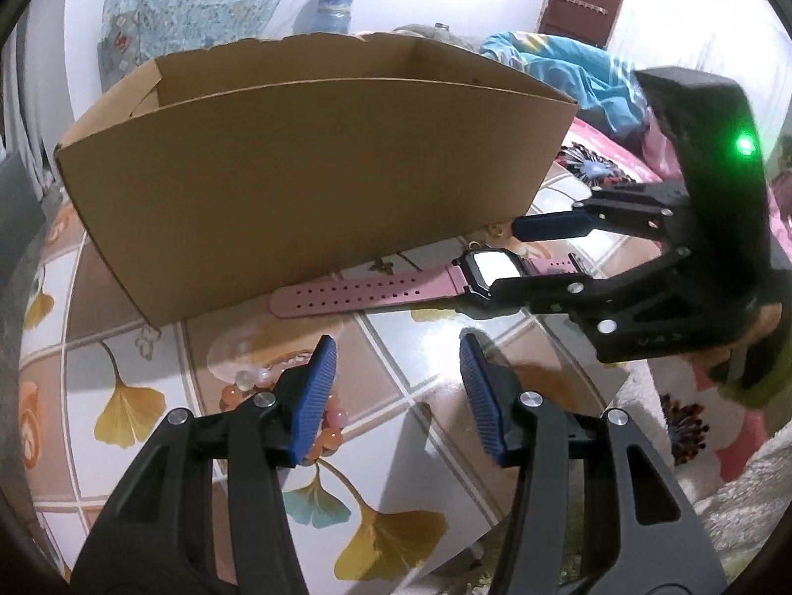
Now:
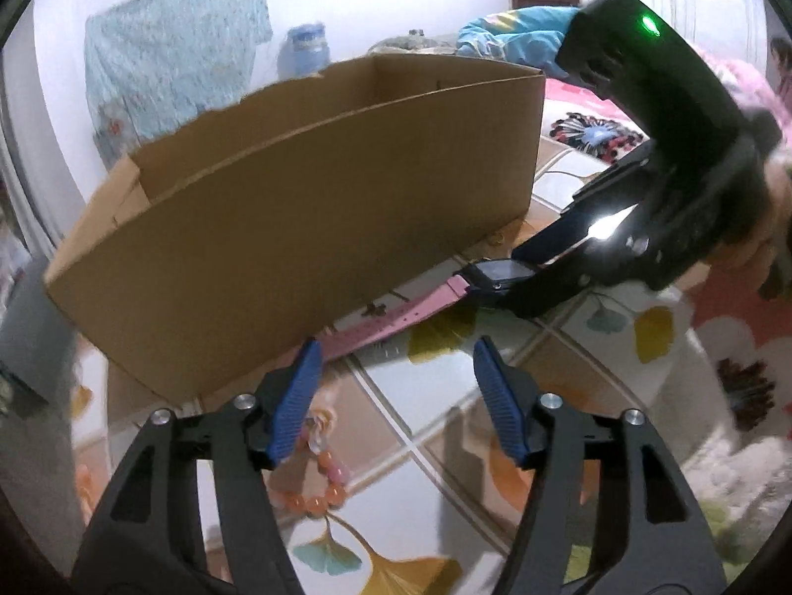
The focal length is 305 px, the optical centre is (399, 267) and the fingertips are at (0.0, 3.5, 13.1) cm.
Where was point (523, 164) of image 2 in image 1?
[533, 174]
